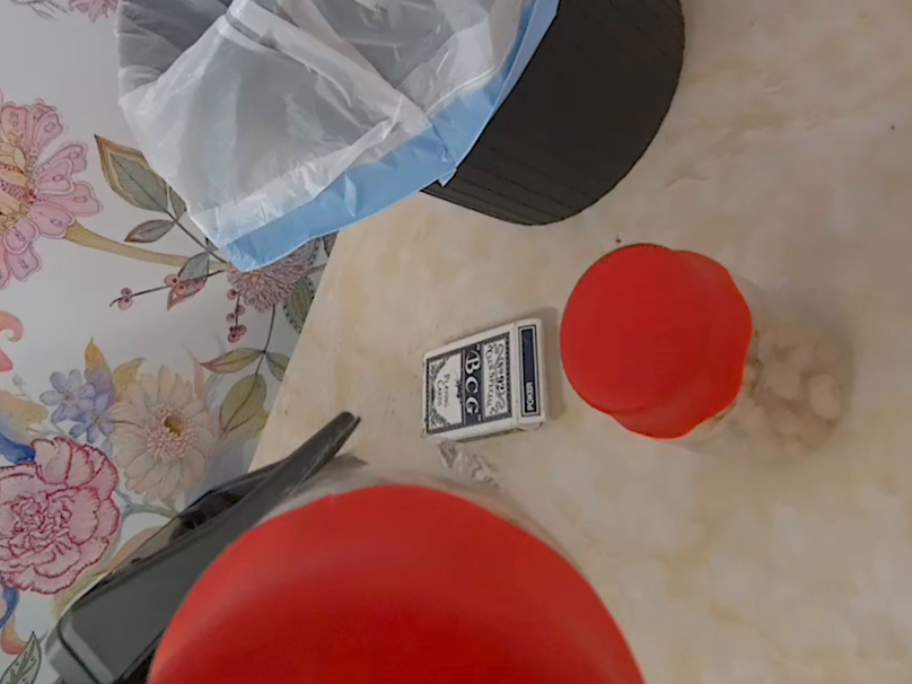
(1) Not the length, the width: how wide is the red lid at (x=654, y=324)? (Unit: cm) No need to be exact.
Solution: 7 centimeters wide.
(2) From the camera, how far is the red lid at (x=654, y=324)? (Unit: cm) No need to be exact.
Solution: The camera is 29 centimeters from the red lid at (x=654, y=324).
